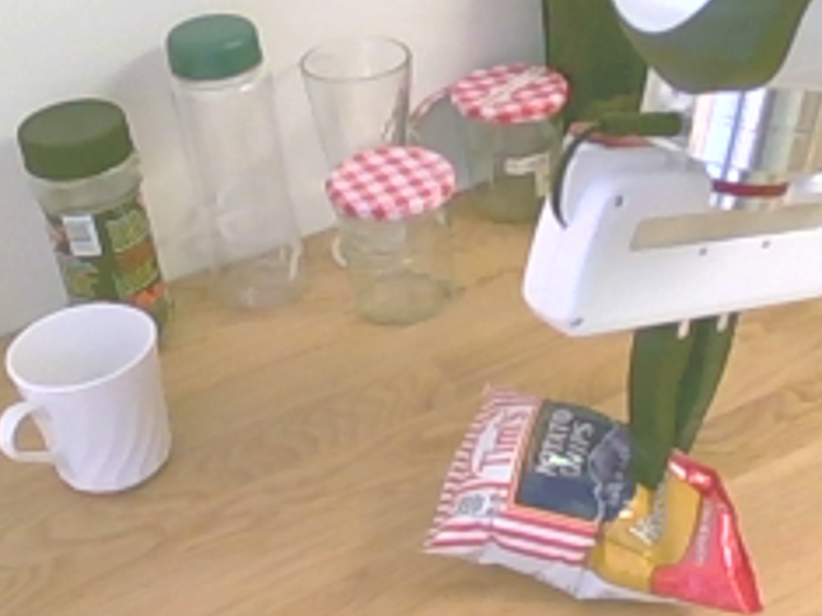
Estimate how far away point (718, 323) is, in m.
0.68
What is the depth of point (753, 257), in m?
0.66
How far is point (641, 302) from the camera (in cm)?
62.5
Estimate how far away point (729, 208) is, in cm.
63.9
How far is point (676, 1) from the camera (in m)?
0.47
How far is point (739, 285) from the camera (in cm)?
66.3
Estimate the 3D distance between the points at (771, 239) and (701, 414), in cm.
9.6
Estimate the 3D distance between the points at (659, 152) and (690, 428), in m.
0.15
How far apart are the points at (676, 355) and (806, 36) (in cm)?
22.4
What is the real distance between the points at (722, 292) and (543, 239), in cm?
10.2
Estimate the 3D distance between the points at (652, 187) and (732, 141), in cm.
4.0
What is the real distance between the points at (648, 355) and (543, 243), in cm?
9.9
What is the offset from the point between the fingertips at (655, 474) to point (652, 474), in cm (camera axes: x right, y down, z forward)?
-0.3, -0.1, -1.3
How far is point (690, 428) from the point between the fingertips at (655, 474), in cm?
3.3
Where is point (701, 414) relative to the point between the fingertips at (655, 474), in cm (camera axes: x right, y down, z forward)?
2.1, -3.1, -1.6
